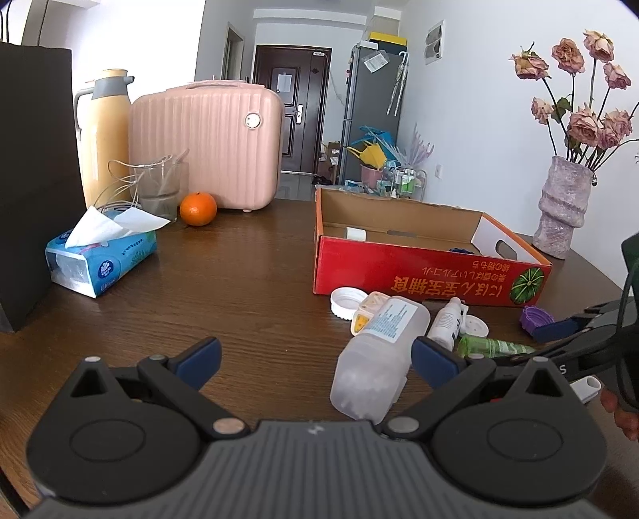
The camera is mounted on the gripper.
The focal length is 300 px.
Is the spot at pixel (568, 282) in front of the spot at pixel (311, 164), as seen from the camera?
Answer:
yes
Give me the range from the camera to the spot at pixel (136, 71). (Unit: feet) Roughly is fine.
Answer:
7 feet, roughly.
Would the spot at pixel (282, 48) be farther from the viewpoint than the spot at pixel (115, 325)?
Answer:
yes
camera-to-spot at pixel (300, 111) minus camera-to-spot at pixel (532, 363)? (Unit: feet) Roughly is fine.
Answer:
14 feet more distance.
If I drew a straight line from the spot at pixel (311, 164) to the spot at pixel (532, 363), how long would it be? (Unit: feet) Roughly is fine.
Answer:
Somewhere around 16 feet.
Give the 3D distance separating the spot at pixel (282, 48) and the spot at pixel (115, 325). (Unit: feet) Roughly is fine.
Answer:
approx 16 feet
